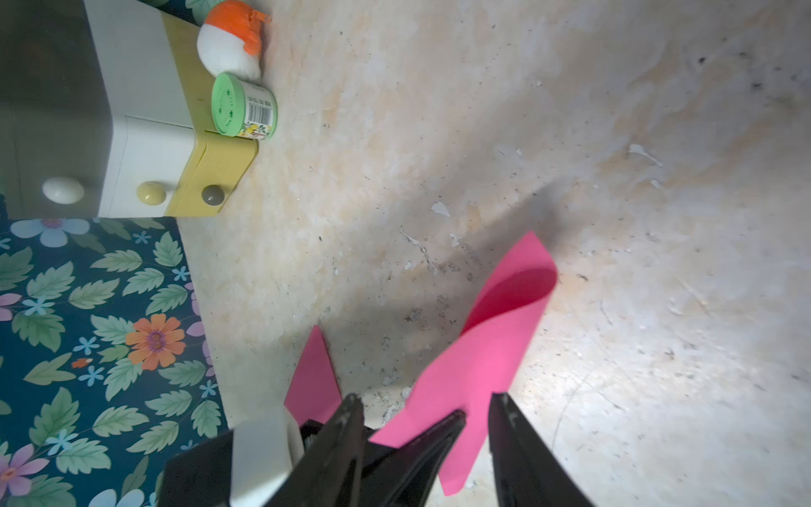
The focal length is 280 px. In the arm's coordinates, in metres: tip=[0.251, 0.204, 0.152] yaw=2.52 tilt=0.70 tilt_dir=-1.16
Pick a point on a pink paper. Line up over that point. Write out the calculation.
Pink paper: at (322, 395)
Going straight down, the gripper lands at: (536, 299)
Offset right in the image ≈ -0.252 m
Offset up in the image ≈ -0.163 m
Image right, in the arm's axes = (cos(yaw), sin(yaw)) = (cos(2.52), sin(2.52)) = (-0.813, 0.582)
Image up, in the arm's axes = (-sin(yaw), cos(yaw)) = (-0.582, -0.813)
Move = offset right * image right + offset up * image up = -0.252 * (-0.813, 0.582) + (-0.163) * (-0.582, -0.813) = (0.300, -0.014) m
Target = tip + move = (0.251, 0.204) + (0.300, -0.014) = (0.551, 0.190) m
Length of the move = sqrt(0.300^2 + (-0.014)^2) = 0.300 m
Lined up before moving (within 0.02 m)? 0.300 >= 0.02, so no
